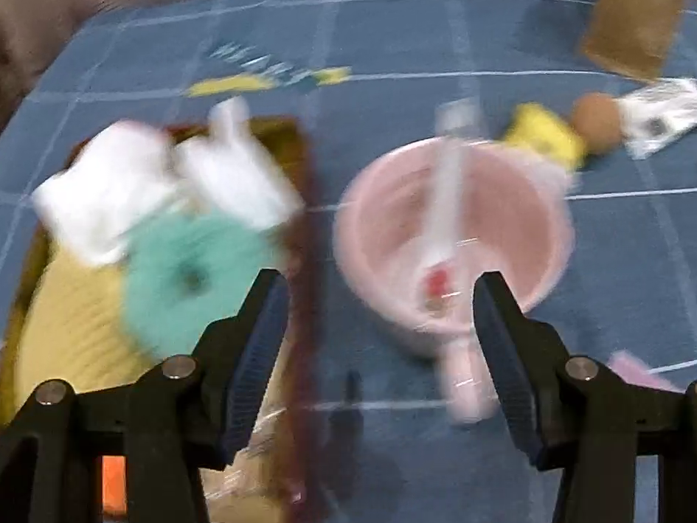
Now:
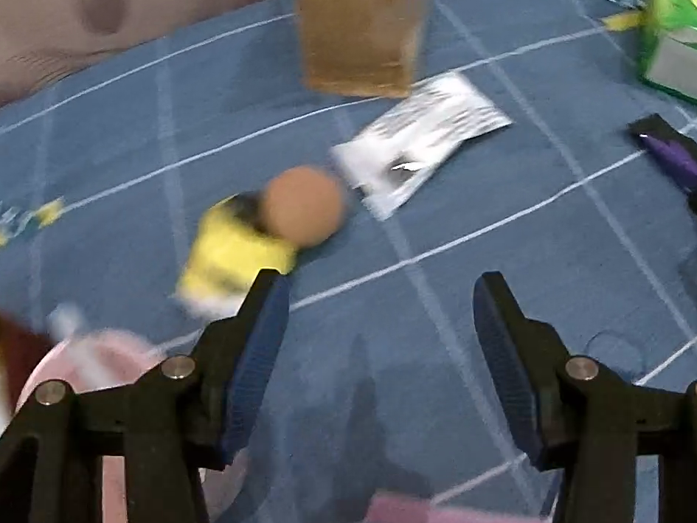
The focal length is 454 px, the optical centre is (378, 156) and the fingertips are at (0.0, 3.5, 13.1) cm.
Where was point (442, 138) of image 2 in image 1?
[685, 115]
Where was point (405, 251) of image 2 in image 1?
[652, 185]
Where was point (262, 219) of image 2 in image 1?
[575, 119]
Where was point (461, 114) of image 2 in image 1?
[696, 105]
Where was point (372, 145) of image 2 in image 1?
[635, 105]
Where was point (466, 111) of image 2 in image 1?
out of view
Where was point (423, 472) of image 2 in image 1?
[642, 353]
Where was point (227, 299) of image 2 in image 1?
[547, 163]
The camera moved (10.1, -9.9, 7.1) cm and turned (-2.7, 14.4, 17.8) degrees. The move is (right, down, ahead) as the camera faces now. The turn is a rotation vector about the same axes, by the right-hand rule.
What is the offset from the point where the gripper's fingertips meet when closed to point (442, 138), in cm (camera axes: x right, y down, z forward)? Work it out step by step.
Match in image 1: (685, 115)
Lens distortion: too large to triangulate
Depth by eye ≈ 28.4 cm
Right of the camera = (x - centre x) × depth / focal length = (442 - 378) × 28.4 / 454 = 4.0 cm
Down from the camera = (y - centre y) × depth / focal length = (138 - 156) × 28.4 / 454 = -1.1 cm
Offset = (right, down, depth) - fingertips = (4.0, -1.1, 28.4) - (0.0, 3.5, 13.1) = (4.0, -4.6, 15.3) cm
Between the fingers? no
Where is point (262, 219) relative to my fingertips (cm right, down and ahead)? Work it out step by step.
Match in image 1: (575, 119)
Lens distortion: too large to triangulate
Depth by eye ≈ 23.8 cm
Right of the camera ≈ -6.3 cm
Down from the camera ≈ 3.4 cm
Offset = (right, down, depth) - fingertips = (-6.3, 3.4, 23.8) - (0.0, 3.5, 13.1) = (-6.3, -0.1, 10.7) cm
Between the fingers? no
